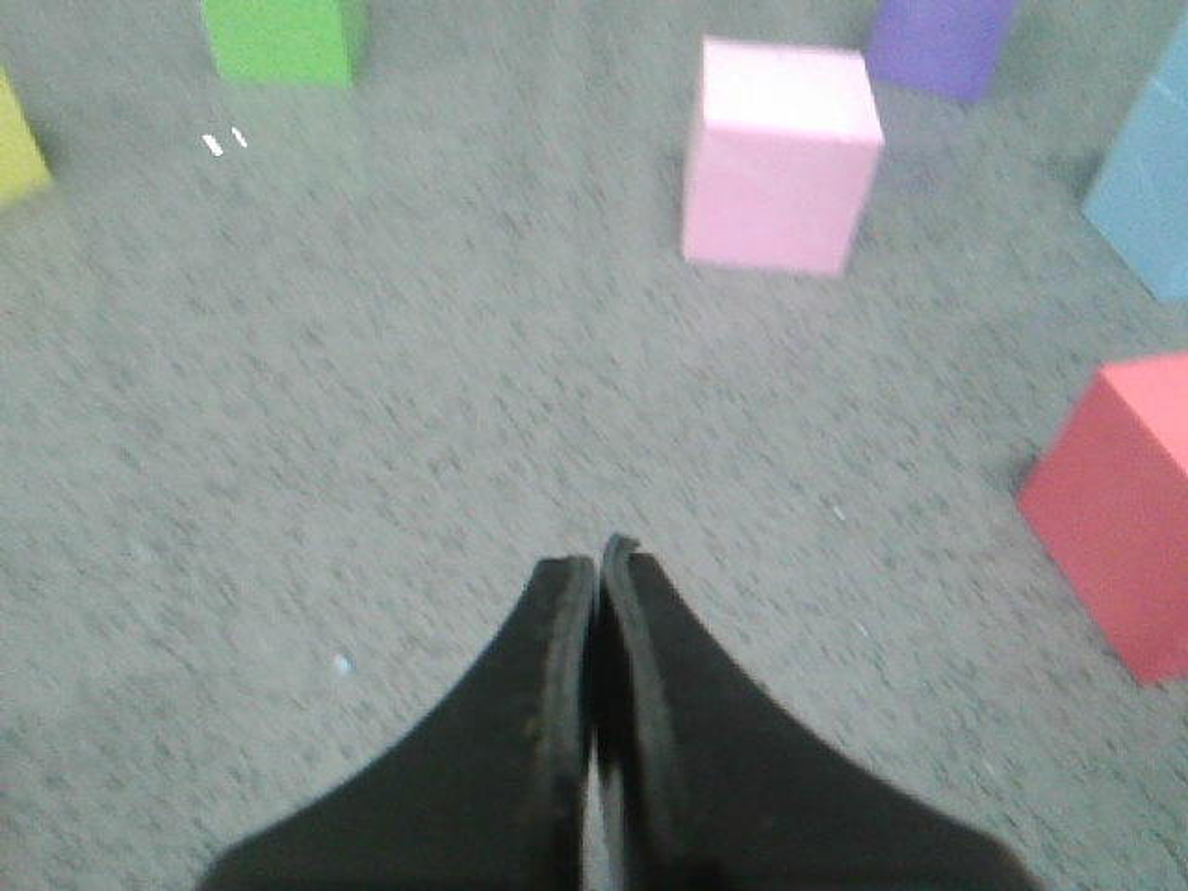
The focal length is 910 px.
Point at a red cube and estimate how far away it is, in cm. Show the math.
Location: (1103, 500)
Endpoints: (1103, 366), (1103, 630)
Apparent span = 630 - 366 = 264 px
True span: about 7.5 cm
Distance from the camera = focal length * true span / apparent span = 910 * 7.5 / 264 = 25.9 cm
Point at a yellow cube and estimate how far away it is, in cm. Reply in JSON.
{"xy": [23, 166], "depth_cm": 36.0}
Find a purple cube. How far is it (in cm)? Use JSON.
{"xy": [930, 45], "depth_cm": 44.4}
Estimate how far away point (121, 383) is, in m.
0.300
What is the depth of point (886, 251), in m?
0.372
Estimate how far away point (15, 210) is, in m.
0.359
